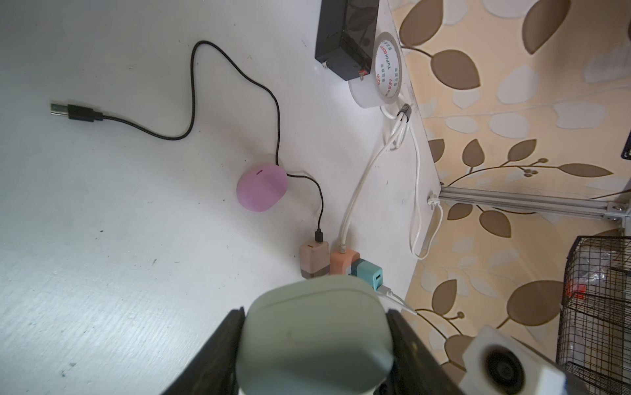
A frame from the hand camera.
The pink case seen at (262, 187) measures 59 millimetres across.
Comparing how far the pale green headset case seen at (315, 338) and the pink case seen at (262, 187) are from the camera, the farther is the pink case.
